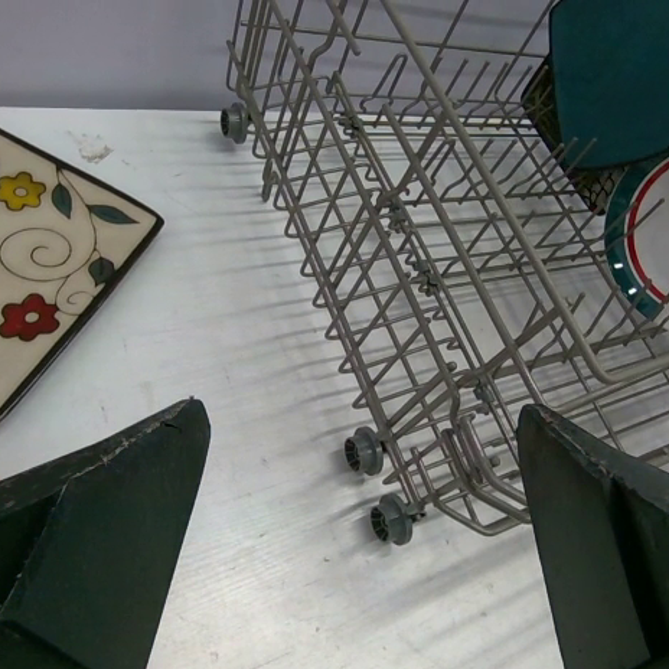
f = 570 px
fingertips to the black floral square plate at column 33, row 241, forward component along the approach axis only? Answer in mm. Leave out the unit.
239
What is the lateral distance, with direction, from the gripper tips to the black floral square plate? Answer in mm. Leave out the unit. Use signs: + is right.
-249
